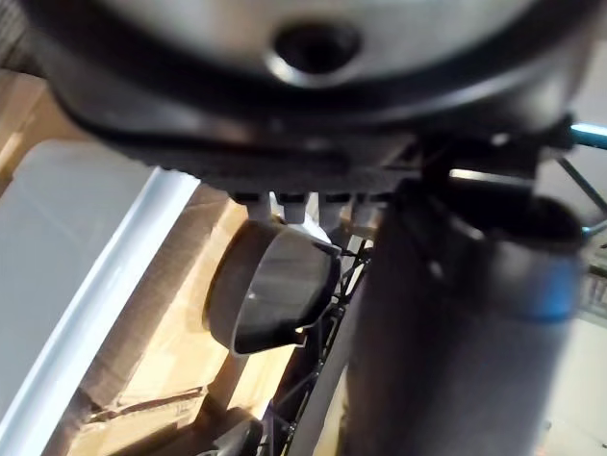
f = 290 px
relative depth pixel 214,180 wrt pixel 392,284: 2.5 centimetres
larger camera distance pixel 380,30 or pixel 166,320: pixel 166,320
pixel 168,320 depth estimate: 23.6 centimetres
